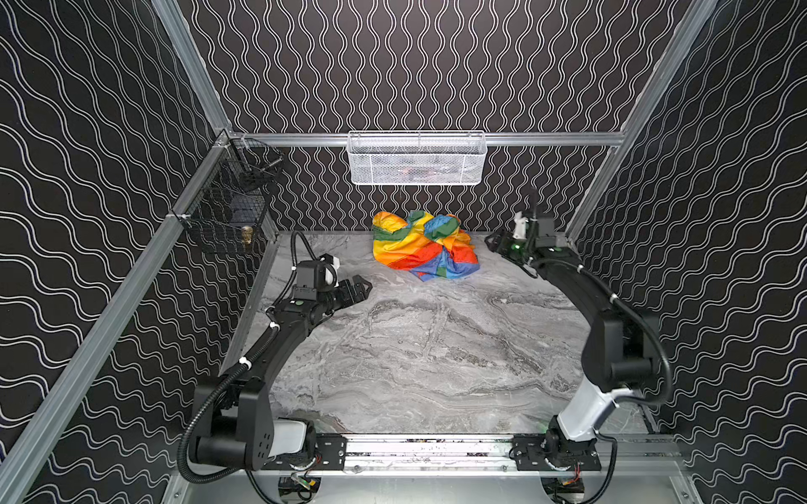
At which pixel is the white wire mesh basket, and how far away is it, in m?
(414, 158), 0.616 m
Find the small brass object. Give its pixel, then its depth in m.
(246, 230), 0.827 m
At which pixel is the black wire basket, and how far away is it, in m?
(223, 214), 0.945 m
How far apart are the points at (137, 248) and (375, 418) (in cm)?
65.7
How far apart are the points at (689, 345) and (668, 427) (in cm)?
23.6
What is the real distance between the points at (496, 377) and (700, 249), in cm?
56.3
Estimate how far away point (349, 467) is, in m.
0.742
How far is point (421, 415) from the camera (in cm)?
81.5
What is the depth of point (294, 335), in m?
0.569
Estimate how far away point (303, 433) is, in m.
0.646
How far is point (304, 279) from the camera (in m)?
0.670
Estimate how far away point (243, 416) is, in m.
0.417
